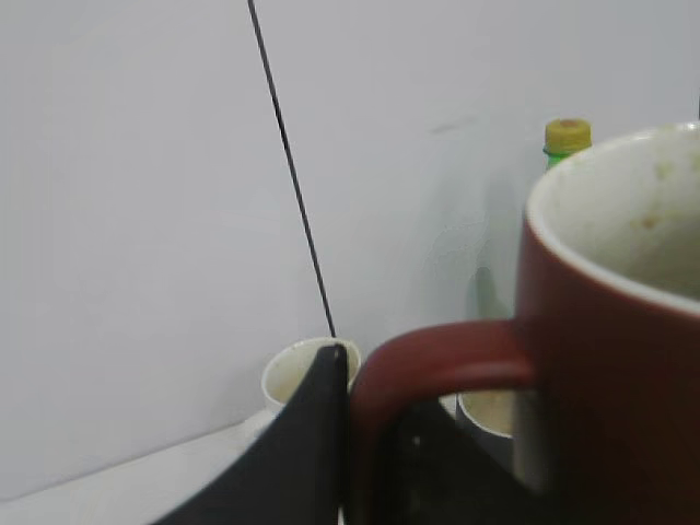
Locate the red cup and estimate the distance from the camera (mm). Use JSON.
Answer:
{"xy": [613, 362], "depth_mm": 68}

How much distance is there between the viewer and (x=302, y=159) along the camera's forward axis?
44.0 cm

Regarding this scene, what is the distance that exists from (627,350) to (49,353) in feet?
1.557

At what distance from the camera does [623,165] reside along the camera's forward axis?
0.110 meters

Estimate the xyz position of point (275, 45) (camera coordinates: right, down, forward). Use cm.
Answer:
(-5.6, -14.9, 40.3)

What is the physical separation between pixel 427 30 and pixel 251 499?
425 mm

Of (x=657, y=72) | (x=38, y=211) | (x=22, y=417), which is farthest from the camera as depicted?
(x=657, y=72)

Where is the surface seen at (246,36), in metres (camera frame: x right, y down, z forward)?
(-0.076, -0.152, 0.396)

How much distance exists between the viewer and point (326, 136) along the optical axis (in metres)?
0.439

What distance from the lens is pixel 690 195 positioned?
0.114 m

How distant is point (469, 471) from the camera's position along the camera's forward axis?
71 millimetres

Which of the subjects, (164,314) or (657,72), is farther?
(657,72)

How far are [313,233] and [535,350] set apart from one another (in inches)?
15.45

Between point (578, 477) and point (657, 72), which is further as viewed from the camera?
point (657, 72)

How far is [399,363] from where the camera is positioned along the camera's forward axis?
0.282 ft

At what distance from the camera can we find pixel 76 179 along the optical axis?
1.311 feet

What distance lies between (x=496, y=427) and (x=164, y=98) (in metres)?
0.335

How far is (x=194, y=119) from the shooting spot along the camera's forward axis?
40.6cm
